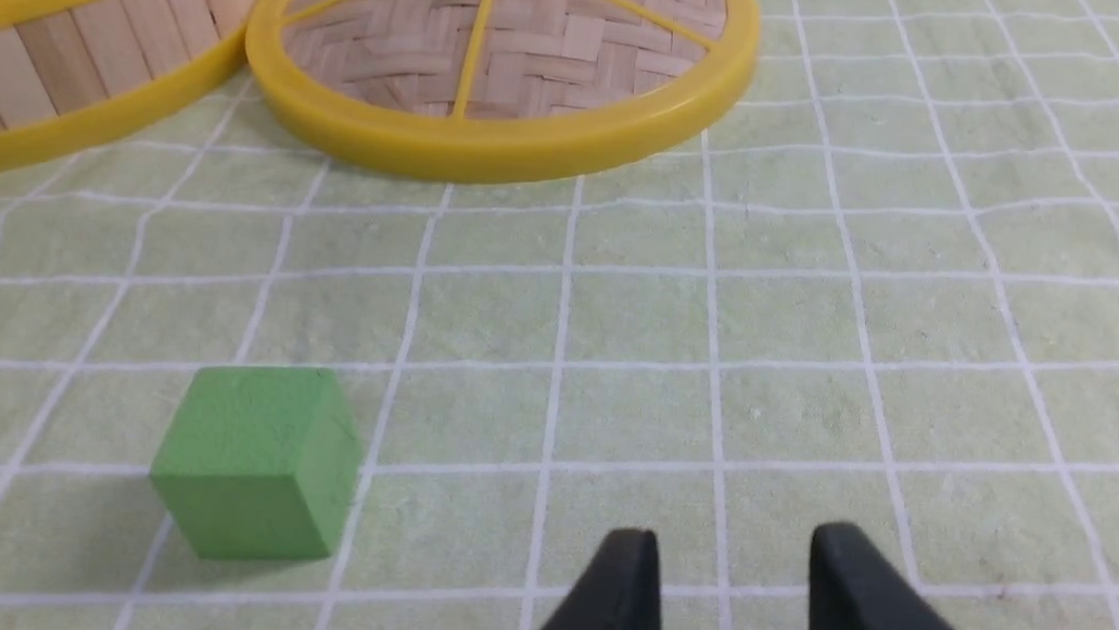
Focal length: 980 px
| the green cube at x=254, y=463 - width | 2.0 in |
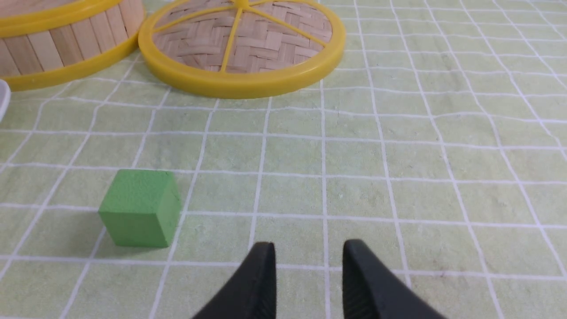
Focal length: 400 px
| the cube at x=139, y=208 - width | 2.0 in |
